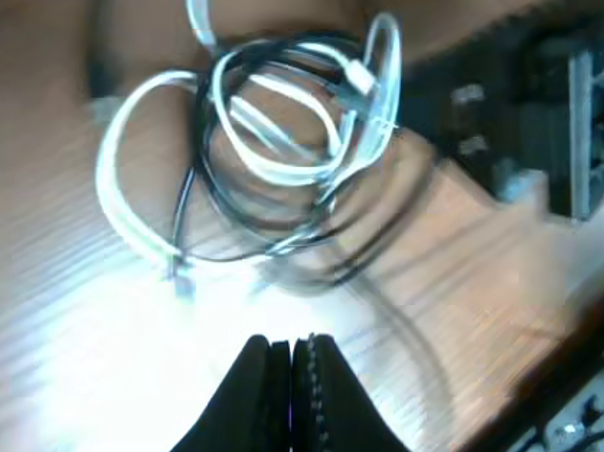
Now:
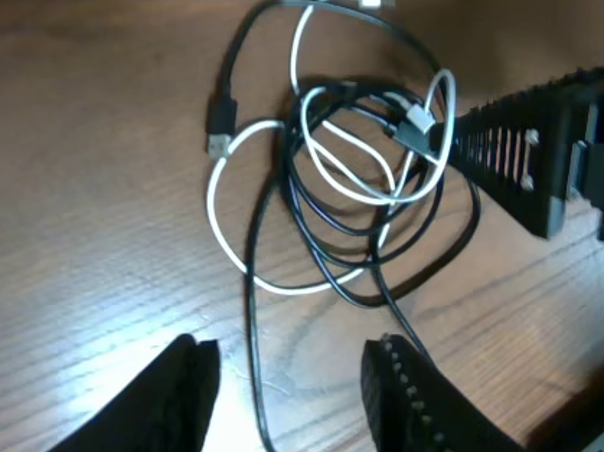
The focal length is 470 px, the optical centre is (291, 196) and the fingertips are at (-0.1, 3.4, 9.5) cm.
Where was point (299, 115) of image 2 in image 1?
[210, 85]
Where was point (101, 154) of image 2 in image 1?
out of view
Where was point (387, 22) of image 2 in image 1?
out of view
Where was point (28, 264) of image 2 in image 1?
out of view
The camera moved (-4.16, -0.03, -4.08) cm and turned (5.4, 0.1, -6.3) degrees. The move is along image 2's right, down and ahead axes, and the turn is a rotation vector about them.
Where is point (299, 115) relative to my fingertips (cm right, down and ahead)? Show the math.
In image 1: (210, 85)
Lens distortion: small
With the camera's turn undone = (210, 85) rotated by (-5.4, -0.1, 6.3) degrees = (221, 123)
Parallax in x = 221 - 299 = -78 px
Pixels from centre = 221 - 291 = -70 px
Depth = (focal length × move right - pixels from centre × move ahead) / parallax = (470 × (-4.16) - (-70) × (-4.08)) / (-78) = (-1955.2 - 285.6) / (-78) = -2240.8 / (-78) = 28.7 cm
Right of the camera = (x - centre x) × depth / focal length = (299 - 291) × 28.7 / 470 = 0.5 cm
Down from the camera = (y - centre y) × depth / focal length = (115 - 196) × 28.7 / 470 = -4.9 cm
From the fingertips = (right, down, depth) - fingertips = (0.5, -4.9, 28.7) - (-0.1, 3.4, 9.5) = (0.6, -8.3, 19.2) cm
Would closing now pinch that exact spot? no
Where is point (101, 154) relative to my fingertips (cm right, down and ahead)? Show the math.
In image 1: out of view, so can't triangulate
Estimated depth ≈ 24.3 cm
Right of the camera = (x - centre x) × depth / focal length = (101 - 291) × 24.3 / 470 = -9.8 cm
Down from the camera = (y - centre y) × depth / focal length = (154 - 196) × 24.3 / 470 = -2.2 cm
From the fingertips = (right, down, depth) - fingertips = (-9.8, -2.2, 24.3) - (-0.1, 3.4, 9.5) = (-9.7, -5.6, 14.8) cm
Would closing now pinch that exact spot? no
